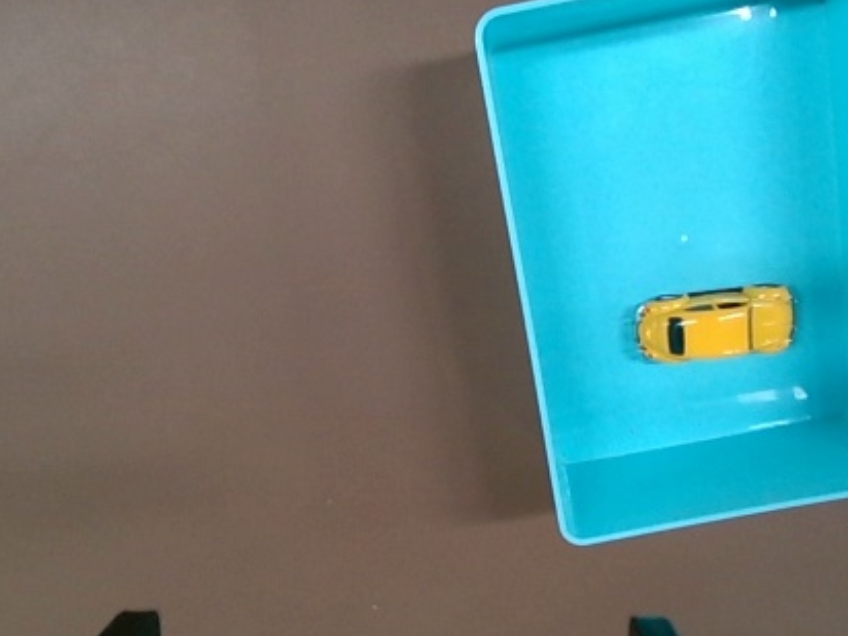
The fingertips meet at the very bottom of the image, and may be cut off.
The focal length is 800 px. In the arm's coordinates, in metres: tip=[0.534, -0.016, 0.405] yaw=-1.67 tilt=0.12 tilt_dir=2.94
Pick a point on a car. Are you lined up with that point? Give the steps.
Car: at (715, 324)
Spot straight below the gripper: (440, 292)
Offset right in the picture ≈ 0.187 m
Offset up in the picture ≈ -0.018 m
Picture right, in the arm's axes = (cos(yaw), sin(yaw)) = (cos(-1.67), sin(-1.67)) = (-0.099, -0.995)
Picture up, in the arm's axes = (-sin(yaw), cos(yaw)) = (0.995, -0.099)
Move = offset right × picture right + offset up × picture up = 0.187 × (-0.099, -0.995) + (-0.018) × (0.995, -0.099) = (-0.036, -0.184) m
Target = tip + move = (0.534, -0.016) + (-0.036, -0.184) = (0.498, -0.200) m
Length of the move = √((-0.036)² + (-0.184)²) = 0.187 m
Lined up (within 0.02 m)? 0.187 ≥ 0.02, so no
